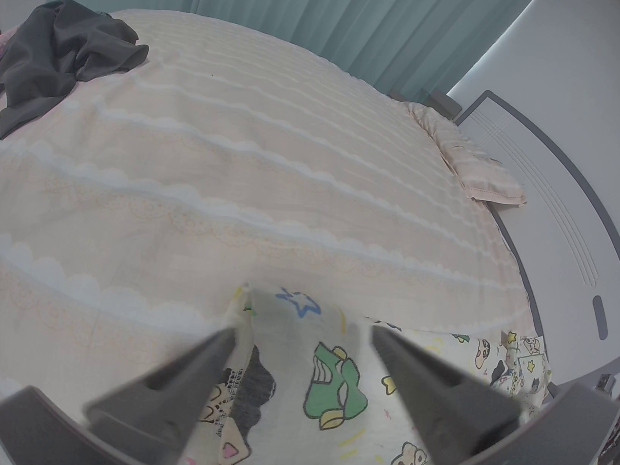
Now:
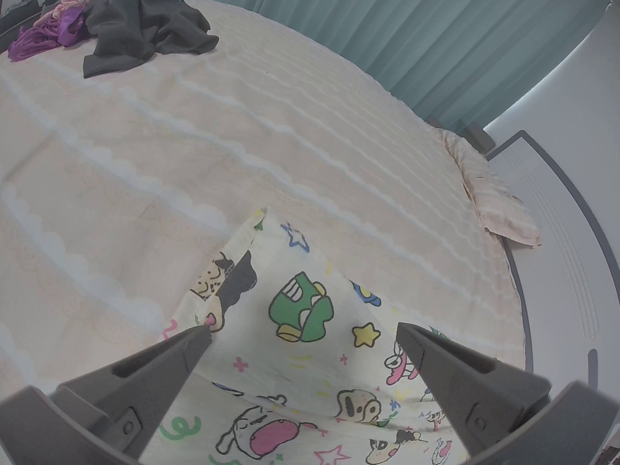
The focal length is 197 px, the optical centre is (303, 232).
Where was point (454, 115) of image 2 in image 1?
[416, 85]
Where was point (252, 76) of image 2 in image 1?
[195, 84]
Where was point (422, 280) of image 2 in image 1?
[437, 289]
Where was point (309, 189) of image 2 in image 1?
[296, 224]
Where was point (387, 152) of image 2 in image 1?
[366, 143]
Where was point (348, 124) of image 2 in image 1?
[319, 119]
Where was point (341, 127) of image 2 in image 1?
[312, 125]
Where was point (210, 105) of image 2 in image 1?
[144, 137]
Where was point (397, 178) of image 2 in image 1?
[385, 173]
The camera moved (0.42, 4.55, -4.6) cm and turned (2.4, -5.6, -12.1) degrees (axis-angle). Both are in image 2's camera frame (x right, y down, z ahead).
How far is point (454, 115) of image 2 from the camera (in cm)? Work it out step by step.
In image 1: (416, 85)
Lens distortion: too large to triangulate
Estimated depth ≈ 108.5 cm
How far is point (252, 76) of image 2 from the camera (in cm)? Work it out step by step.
In image 1: (195, 84)
Lens distortion: too large to triangulate
Estimated depth ≈ 26.5 cm
